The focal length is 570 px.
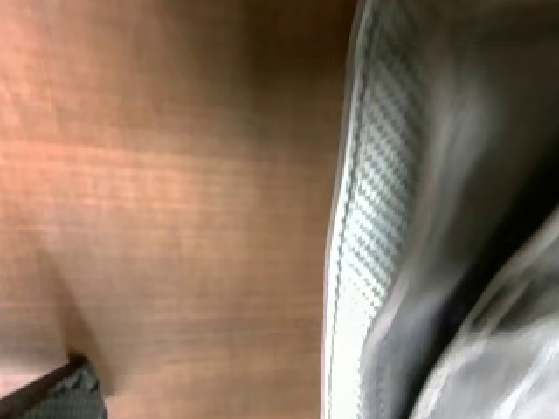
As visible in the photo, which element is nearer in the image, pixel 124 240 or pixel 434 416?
pixel 124 240

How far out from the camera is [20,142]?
0.258ft

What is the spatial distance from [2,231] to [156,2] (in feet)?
0.128

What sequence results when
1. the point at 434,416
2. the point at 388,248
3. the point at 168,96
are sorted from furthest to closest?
the point at 434,416 → the point at 388,248 → the point at 168,96

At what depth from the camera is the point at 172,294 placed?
10.0cm

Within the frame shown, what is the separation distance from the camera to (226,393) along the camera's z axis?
0.119 m

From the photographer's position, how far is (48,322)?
0.098 meters

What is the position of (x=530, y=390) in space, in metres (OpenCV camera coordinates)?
(0.058, 0.042, 0.125)

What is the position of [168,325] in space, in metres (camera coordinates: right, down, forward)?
(-0.019, 0.020, 0.104)

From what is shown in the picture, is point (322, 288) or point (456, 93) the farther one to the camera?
point (322, 288)

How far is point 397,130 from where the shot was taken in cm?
8.7

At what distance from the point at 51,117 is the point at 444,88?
0.179 ft

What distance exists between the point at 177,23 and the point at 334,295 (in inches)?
2.23

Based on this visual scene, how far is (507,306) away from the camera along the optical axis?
109 millimetres

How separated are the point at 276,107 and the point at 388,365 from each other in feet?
0.202

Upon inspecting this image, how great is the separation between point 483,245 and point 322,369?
1.73 inches

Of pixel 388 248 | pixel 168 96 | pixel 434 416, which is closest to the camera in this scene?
pixel 168 96

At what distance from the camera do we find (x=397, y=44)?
7.9 cm

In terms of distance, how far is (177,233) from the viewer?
9.2cm

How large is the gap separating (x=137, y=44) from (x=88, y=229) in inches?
1.16

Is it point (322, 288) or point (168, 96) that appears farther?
point (322, 288)

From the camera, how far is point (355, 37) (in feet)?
0.257

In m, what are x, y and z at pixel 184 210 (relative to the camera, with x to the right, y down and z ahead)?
(-0.014, 0.000, 0.090)
